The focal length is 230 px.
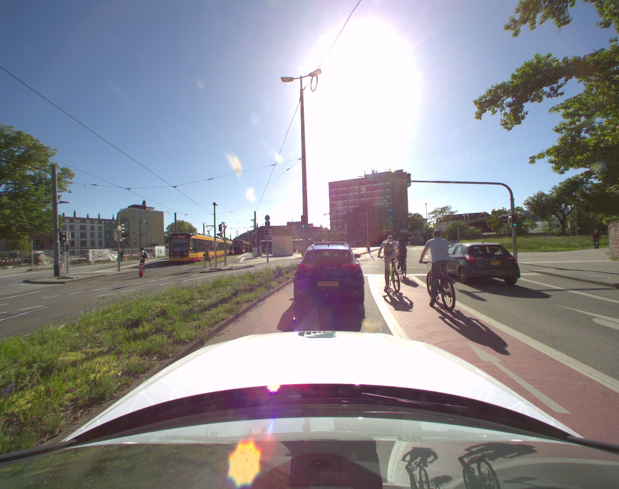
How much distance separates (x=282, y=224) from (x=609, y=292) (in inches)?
2604

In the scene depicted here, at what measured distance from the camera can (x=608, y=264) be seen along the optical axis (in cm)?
1155

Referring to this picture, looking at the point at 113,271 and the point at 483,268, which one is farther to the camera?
the point at 113,271

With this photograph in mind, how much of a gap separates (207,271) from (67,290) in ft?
20.8

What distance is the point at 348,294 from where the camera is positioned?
213 inches

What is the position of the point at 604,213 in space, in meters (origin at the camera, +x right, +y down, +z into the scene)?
(16.10, -1.60, 12.83)

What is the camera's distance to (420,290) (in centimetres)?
733

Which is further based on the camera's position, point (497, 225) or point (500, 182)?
point (497, 225)

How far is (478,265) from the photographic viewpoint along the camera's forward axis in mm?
8064

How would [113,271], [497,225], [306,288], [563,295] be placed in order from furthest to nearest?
1. [497,225]
2. [113,271]
3. [563,295]
4. [306,288]

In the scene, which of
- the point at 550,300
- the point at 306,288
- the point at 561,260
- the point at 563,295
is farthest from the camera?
the point at 561,260

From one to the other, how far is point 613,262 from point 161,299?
834 inches

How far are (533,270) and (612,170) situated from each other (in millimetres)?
5454

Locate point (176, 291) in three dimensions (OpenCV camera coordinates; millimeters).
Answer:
(-3661, 1287, 6185)

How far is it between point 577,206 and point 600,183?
1.64 m

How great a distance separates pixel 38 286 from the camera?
11.4 metres

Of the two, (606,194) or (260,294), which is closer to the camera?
(260,294)

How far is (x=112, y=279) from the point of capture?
1308 cm

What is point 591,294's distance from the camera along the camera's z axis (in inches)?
252

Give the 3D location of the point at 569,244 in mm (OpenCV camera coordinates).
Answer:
(27701, 95, 25088)

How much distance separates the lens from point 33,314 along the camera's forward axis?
19.7 ft

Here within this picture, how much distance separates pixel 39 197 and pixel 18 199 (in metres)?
2.11

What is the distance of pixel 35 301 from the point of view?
25.3ft
